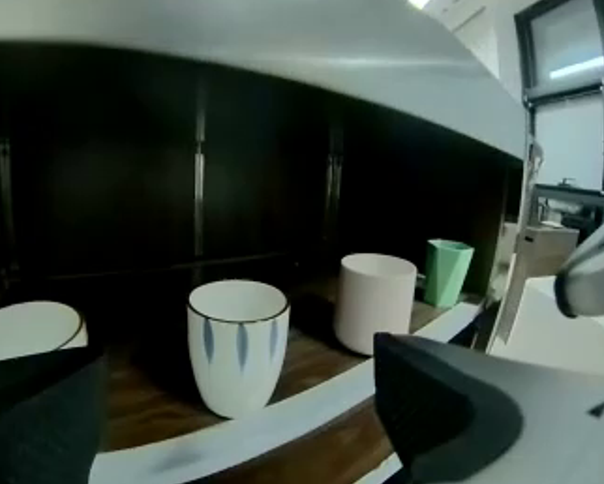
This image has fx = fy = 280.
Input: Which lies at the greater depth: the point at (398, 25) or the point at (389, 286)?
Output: The point at (389, 286).
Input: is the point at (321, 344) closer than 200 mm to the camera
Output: No.
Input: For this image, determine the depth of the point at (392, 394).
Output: 99 mm.
